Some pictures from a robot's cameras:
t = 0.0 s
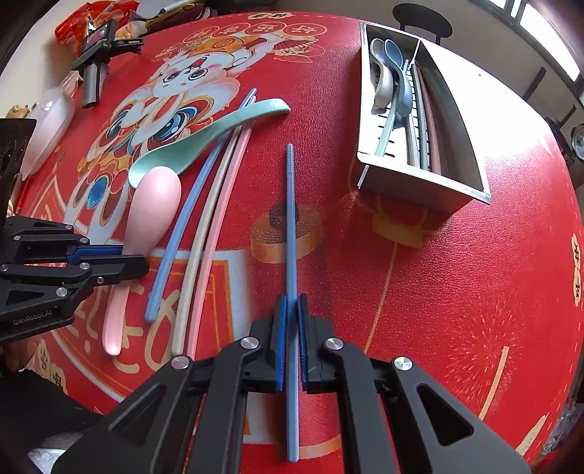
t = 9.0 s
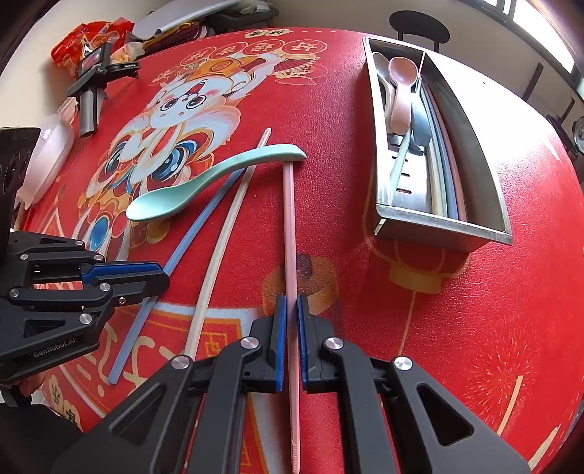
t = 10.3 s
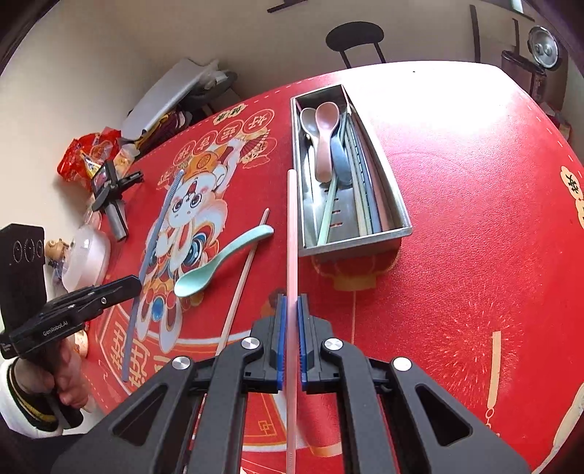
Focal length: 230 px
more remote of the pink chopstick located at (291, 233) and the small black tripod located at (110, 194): The small black tripod
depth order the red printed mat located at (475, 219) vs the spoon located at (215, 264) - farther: The spoon
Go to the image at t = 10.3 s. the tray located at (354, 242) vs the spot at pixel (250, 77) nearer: The tray located at (354, 242)
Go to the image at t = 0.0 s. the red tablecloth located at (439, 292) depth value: 13 centimetres
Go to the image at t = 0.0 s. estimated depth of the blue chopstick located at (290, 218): 15 centimetres
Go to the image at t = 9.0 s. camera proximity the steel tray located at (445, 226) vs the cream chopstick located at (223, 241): The steel tray
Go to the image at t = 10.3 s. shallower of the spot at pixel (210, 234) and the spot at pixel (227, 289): The spot at pixel (227, 289)
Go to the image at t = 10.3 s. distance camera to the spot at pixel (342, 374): 6 centimetres
